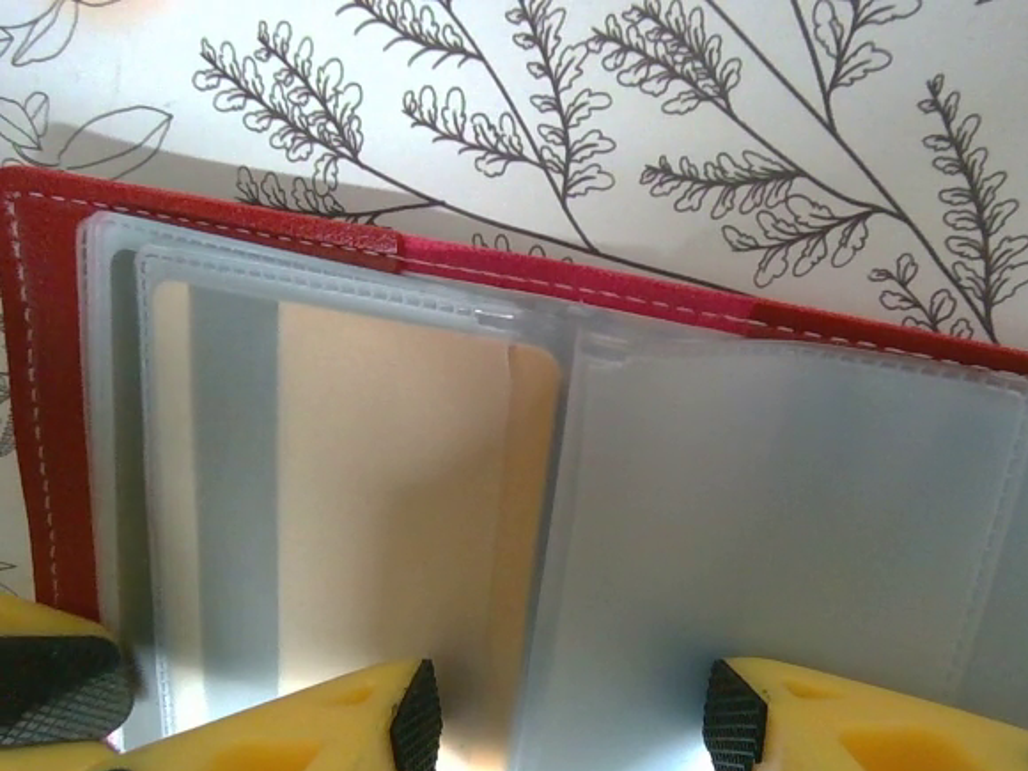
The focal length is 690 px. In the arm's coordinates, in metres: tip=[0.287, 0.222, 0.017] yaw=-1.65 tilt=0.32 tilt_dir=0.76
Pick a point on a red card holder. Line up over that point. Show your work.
Red card holder: at (45, 204)
Where the gripper would land: (581, 688)
Error right in the picture ≈ -0.069 m
Error up in the picture ≈ 0.065 m
Picture right, in the arm's axes = (cos(yaw), sin(yaw)) = (cos(-1.65), sin(-1.65)) = (-0.079, -0.997)
Picture up, in the arm's axes = (-sin(yaw), cos(yaw)) = (0.997, -0.079)
Move = error right * picture right + error up * picture up = -0.069 * (-0.079, -0.997) + 0.065 * (0.997, -0.079) = (0.070, 0.064) m
New position = tip + move = (0.287, 0.222) + (0.070, 0.064) = (0.357, 0.286) m
Length of the move = sqrt(0.070^2 + 0.064^2) = 0.095 m
Lined up before the move (within 0.02 m)? 0.095 >= 0.02, so no
